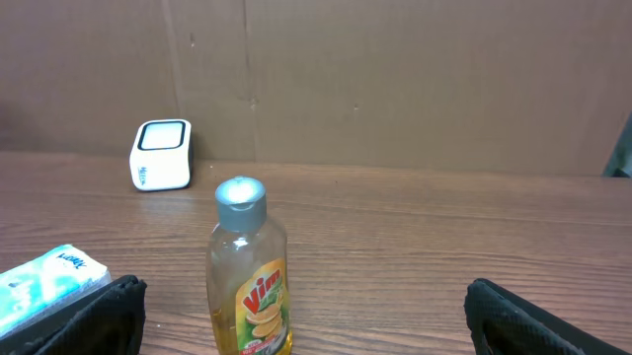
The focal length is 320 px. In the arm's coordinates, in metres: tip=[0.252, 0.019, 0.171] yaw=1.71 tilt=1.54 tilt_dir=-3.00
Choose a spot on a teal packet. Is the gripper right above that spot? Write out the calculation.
Teal packet: pixel (62, 276)
Spot straight below the gripper: below the picture
Offset right in the picture ≈ -0.158 m
Offset up in the picture ≈ 0.081 m
Picture right, in the arm's axes = (cos(yaw), sin(yaw)) = (cos(1.71), sin(1.71)) = (-0.139, 0.990)
Picture up, in the arm's axes = (-sin(yaw), cos(yaw)) = (-0.990, -0.139)
Move = offset right × picture right + offset up × picture up = -0.158 × (-0.139, 0.990) + 0.081 × (-0.990, -0.139) = (-0.058, -0.168) m
New position = tip + move = (0.252, 0.019) + (-0.058, -0.168) = (0.194, -0.149) m
Distance to move = √((-0.058)² + (-0.168)²) = 0.178 m
Lined up (within 0.02 m)? 0.178 ≥ 0.02, so no
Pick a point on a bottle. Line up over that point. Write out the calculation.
Bottle: pixel (247, 255)
Spot straight below the gripper: below the picture
Offset right in the picture ≈ -0.042 m
Offset up in the picture ≈ 0.090 m
Picture right, in the arm's axes = (cos(yaw), sin(yaw)) = (cos(1.71), sin(1.71)) = (-0.139, 0.990)
Picture up, in the arm's axes = (-sin(yaw), cos(yaw)) = (-0.990, -0.139)
Move = offset right × picture right + offset up × picture up = -0.042 × (-0.139, 0.990) + 0.090 × (-0.990, -0.139) = (-0.083, -0.054) m
New position = tip + move = (0.252, 0.019) + (-0.083, -0.054) = (0.169, -0.035) m
Distance to move = √((-0.083)² + (-0.054)²) = 0.099 m
Lined up to begin with (within 0.02 m)? 0.099 ≥ 0.02, so no
